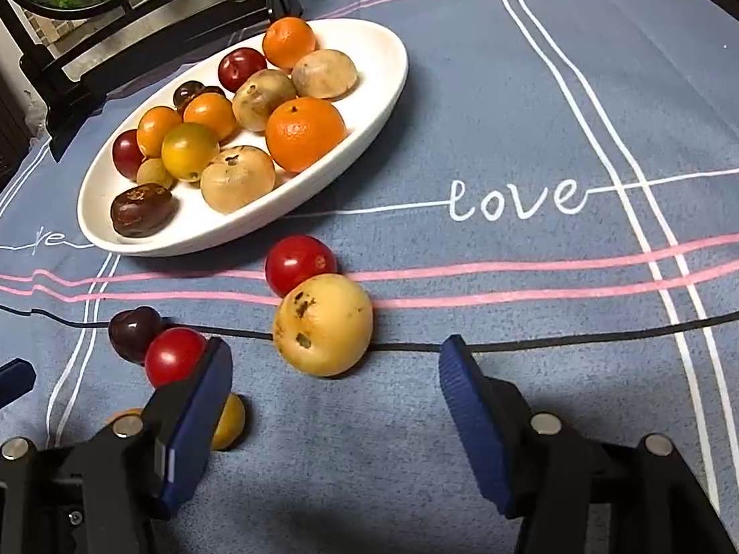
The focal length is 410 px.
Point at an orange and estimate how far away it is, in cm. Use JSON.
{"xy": [303, 130], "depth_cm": 20.5}
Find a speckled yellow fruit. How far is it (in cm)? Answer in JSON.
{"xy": [233, 421], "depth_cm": 14.1}
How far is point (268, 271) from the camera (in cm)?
17.6
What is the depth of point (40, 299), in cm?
24.3
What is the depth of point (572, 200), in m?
0.161
